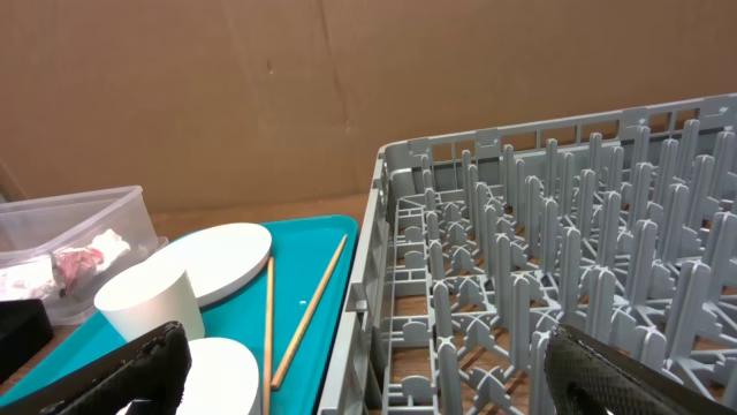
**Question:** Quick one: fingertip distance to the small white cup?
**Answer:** 0.290 meters

